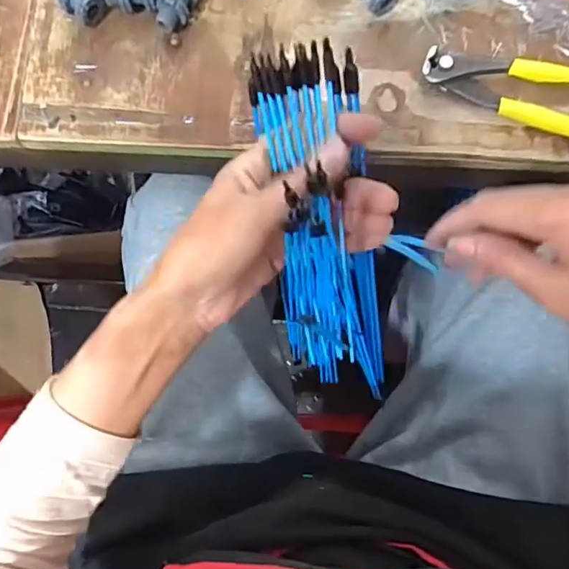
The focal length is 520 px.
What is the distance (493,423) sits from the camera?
439 millimetres

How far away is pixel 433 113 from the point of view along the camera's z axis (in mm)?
395

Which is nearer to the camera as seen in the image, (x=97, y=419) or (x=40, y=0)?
(x=97, y=419)

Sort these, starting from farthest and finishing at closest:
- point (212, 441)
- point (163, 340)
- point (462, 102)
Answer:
point (212, 441)
point (462, 102)
point (163, 340)

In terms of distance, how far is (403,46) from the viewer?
406 mm

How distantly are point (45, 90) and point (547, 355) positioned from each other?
1.475ft

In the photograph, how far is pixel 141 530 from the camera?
406mm

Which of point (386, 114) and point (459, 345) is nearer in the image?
point (386, 114)

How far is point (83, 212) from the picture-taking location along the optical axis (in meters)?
0.99

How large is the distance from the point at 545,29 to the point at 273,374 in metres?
0.34

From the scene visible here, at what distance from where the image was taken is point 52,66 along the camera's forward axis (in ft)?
1.35

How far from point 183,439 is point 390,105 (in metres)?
0.31

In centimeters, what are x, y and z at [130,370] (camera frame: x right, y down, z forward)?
(-9.0, 5.1, 29.5)

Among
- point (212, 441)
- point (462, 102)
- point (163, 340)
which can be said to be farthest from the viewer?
point (212, 441)

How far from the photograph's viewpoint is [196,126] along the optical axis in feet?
1.30

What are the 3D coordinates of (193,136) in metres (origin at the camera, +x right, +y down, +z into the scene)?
(-0.068, -0.107, 0.392)

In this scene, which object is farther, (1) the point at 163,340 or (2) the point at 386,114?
(2) the point at 386,114

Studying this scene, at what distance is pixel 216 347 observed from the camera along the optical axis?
441 mm

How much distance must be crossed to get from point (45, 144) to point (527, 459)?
46.4 cm

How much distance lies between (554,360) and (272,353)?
0.778 feet

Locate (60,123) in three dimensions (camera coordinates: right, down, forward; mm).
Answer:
(-172, -120, 402)

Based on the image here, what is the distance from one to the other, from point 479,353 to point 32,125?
39.9 cm

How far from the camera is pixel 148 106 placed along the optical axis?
1.320 feet
